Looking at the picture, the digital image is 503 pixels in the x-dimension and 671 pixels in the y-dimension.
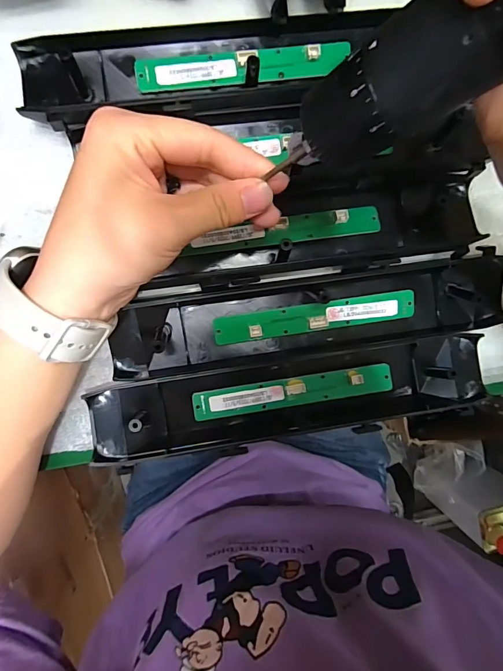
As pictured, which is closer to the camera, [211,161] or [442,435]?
[211,161]

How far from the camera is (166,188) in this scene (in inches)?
7.93

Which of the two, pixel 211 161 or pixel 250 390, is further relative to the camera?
pixel 250 390

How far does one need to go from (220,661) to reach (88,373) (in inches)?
7.16

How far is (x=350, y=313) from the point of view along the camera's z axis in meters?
0.27

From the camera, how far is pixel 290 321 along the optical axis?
0.862 ft

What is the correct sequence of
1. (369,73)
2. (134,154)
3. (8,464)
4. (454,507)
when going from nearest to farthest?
(369,73), (134,154), (8,464), (454,507)

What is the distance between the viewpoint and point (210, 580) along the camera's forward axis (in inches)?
9.79

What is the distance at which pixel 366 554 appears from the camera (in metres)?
0.25

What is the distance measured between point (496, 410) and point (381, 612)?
0.87m

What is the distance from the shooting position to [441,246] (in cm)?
26.1

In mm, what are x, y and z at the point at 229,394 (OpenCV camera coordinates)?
(-15, 40, 265)

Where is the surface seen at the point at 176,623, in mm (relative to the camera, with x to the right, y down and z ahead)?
(-44, 169, 227)

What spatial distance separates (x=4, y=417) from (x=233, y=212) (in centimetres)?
15.3

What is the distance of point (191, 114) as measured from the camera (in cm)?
23.6

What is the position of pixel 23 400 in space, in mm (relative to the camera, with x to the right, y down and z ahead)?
(-114, 33, 194)

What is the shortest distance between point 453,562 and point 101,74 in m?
0.37

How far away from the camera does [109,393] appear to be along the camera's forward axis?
0.26 m

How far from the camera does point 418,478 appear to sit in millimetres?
1029

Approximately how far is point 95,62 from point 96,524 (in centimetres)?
83.2

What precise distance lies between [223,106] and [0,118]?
0.461 feet

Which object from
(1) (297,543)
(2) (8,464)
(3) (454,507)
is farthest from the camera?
(3) (454,507)
